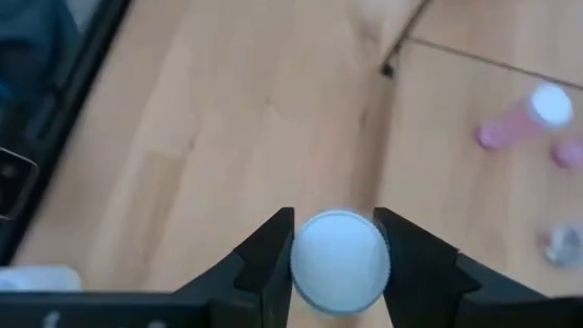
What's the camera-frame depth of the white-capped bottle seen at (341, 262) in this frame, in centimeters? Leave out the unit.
8.7

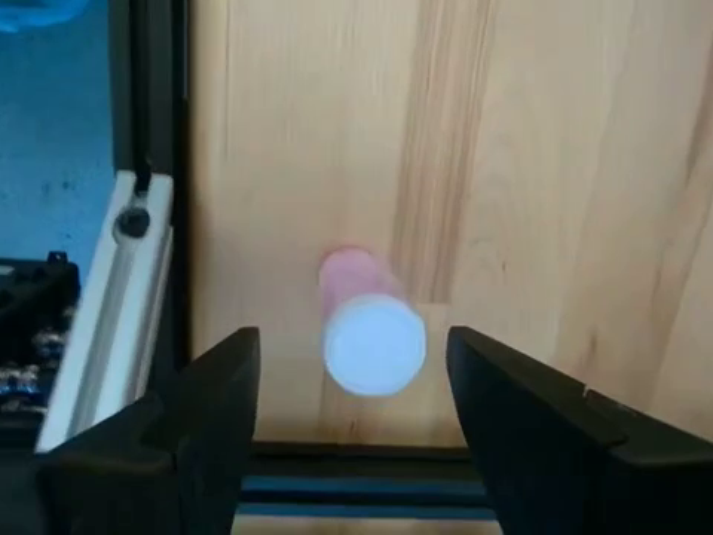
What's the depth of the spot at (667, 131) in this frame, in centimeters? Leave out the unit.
17.1

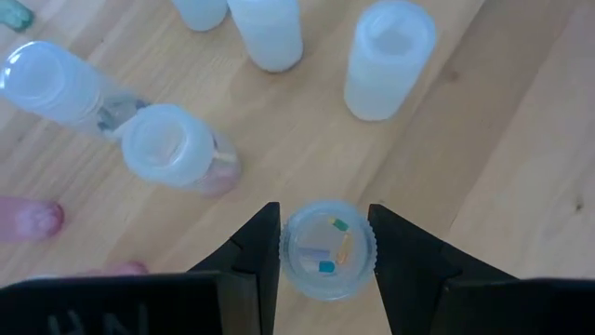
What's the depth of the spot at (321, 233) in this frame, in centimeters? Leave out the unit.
9.2

